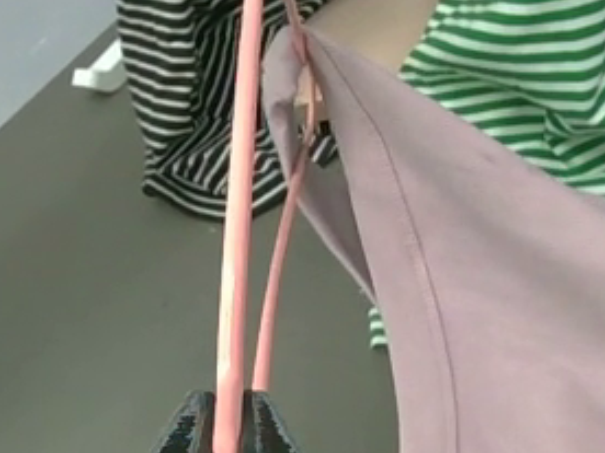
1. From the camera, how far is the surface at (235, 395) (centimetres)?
About 13.4 centimetres
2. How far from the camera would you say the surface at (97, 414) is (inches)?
About 19.3 inches
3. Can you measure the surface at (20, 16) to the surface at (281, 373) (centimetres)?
About 54.8 centimetres
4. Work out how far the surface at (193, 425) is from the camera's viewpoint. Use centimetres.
About 12.2 centimetres
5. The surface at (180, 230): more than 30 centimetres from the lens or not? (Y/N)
Y
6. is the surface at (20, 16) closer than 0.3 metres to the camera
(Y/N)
N
